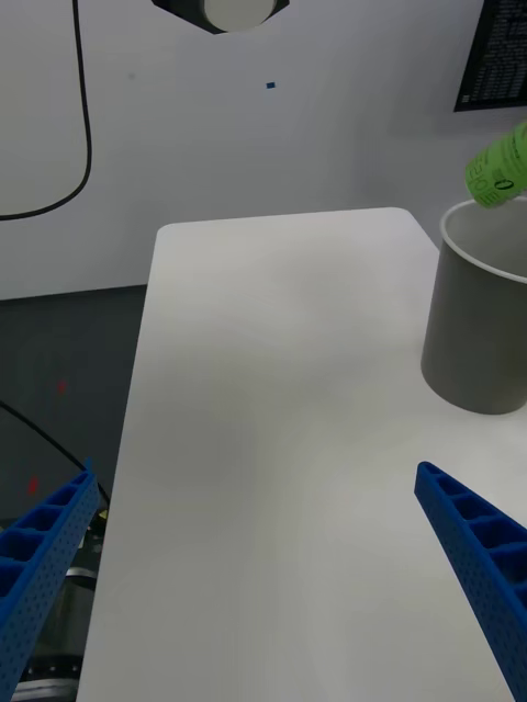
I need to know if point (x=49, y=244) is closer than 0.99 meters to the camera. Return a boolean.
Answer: False
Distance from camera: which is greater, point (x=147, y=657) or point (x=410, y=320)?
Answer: Point (x=410, y=320)
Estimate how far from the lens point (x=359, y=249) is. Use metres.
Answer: 0.867 meters
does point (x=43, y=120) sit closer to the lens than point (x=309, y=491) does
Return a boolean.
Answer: False
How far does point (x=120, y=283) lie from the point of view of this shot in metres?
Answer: 1.960 meters
